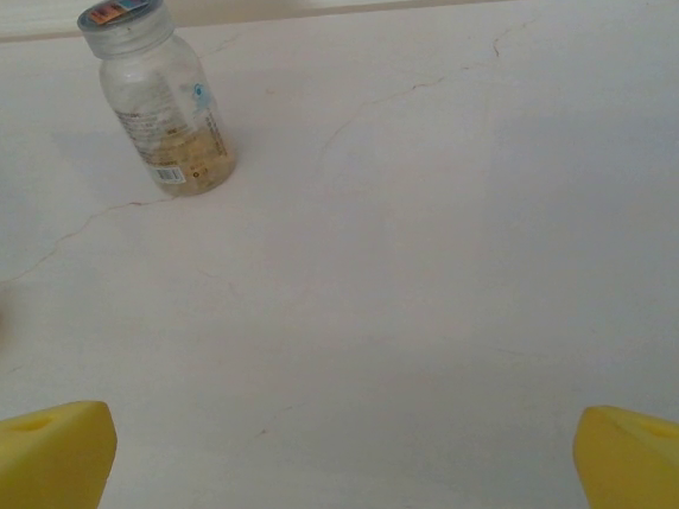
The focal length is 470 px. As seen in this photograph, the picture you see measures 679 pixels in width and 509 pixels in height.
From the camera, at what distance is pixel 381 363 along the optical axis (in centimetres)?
18.3

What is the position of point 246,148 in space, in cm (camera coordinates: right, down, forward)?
(-5.8, -6.5, 28.9)

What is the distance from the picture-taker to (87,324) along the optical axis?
0.22 meters

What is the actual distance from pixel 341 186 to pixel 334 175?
1.1cm

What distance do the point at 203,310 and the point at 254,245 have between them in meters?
0.04

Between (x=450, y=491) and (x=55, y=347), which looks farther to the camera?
(x=55, y=347)

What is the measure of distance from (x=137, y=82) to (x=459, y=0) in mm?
286

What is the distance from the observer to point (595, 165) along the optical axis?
0.775 feet

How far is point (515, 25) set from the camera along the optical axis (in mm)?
337

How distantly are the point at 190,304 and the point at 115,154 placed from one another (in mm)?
149

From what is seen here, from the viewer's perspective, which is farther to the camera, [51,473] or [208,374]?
[208,374]

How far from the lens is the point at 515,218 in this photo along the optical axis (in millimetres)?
221

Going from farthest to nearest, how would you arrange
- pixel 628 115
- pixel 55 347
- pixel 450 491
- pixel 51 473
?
pixel 628 115
pixel 55 347
pixel 450 491
pixel 51 473

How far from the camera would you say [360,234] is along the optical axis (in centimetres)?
22.9

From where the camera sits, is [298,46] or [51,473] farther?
[298,46]

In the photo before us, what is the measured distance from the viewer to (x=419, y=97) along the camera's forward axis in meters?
0.30

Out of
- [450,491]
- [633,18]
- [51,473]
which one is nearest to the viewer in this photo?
[51,473]

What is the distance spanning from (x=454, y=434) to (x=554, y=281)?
0.261 ft

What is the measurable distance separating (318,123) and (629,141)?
0.17 meters

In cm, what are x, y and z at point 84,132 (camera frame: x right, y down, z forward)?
(-18.2, -8.8, 33.2)

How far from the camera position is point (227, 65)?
36.3 cm

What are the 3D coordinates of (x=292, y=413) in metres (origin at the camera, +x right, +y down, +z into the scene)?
(-0.018, 0.060, 0.175)

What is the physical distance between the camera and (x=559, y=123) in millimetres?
261
